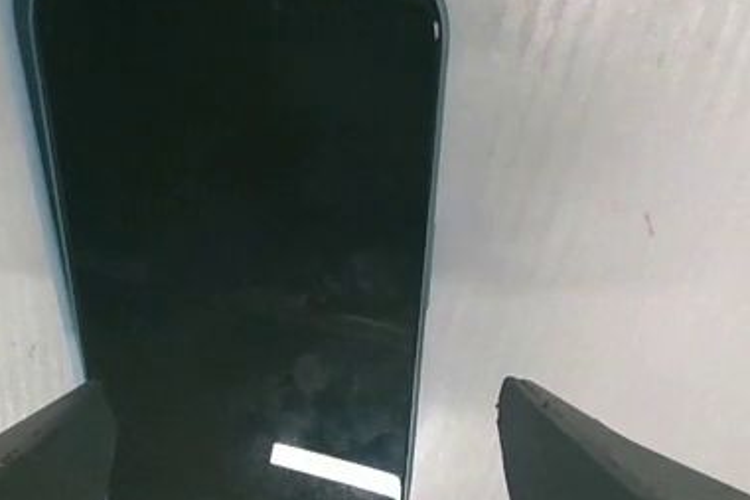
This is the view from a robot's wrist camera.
### Is the gripper lined up with the phone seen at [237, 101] to within 1 in? (Y/N)
N

